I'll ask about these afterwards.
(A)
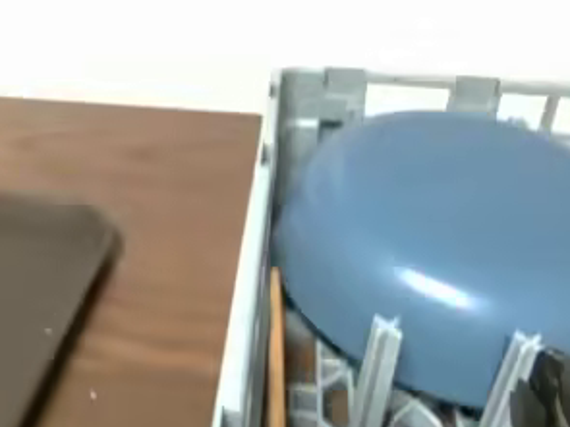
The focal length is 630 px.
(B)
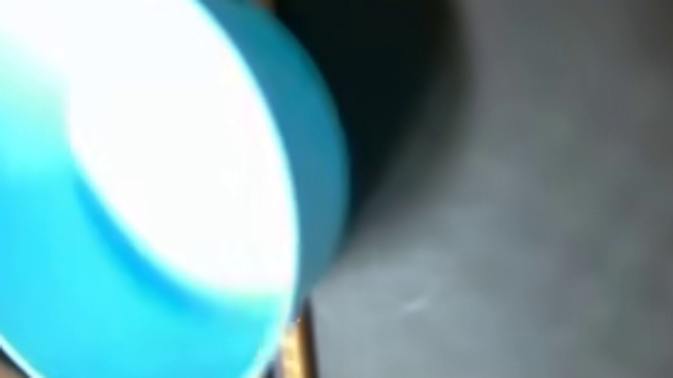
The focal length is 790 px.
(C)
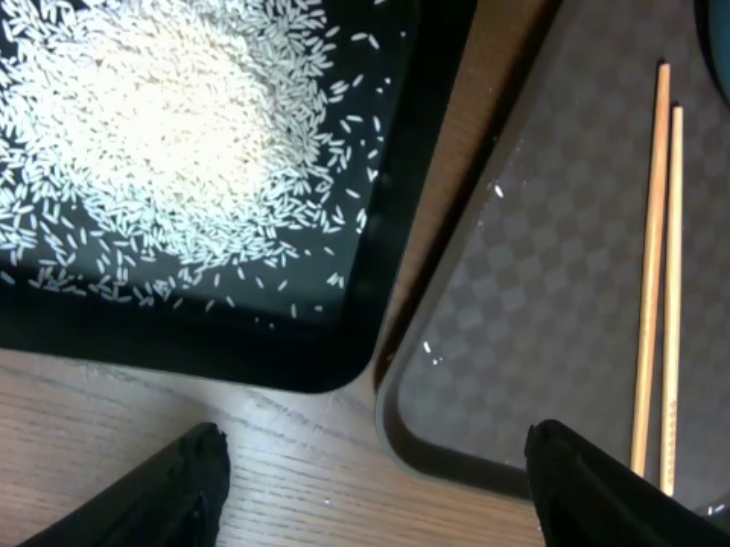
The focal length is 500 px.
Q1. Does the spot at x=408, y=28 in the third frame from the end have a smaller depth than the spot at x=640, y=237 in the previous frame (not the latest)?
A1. no

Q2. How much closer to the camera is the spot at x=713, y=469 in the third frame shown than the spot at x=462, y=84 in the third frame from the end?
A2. 154 millimeters

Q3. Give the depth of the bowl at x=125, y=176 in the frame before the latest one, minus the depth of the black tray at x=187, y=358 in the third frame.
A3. 36 millimeters

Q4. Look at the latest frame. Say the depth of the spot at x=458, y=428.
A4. 273 millimeters

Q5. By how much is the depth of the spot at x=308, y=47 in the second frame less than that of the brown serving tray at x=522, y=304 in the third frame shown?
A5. 40 millimeters

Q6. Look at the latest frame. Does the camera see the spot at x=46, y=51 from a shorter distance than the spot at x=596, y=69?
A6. yes

